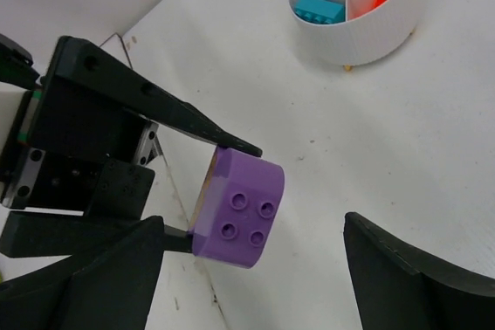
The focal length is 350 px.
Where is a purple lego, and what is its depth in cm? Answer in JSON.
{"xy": [242, 189], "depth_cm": 17.8}
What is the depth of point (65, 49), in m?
0.173
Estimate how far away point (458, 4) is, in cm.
41.7
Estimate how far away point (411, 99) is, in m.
0.402
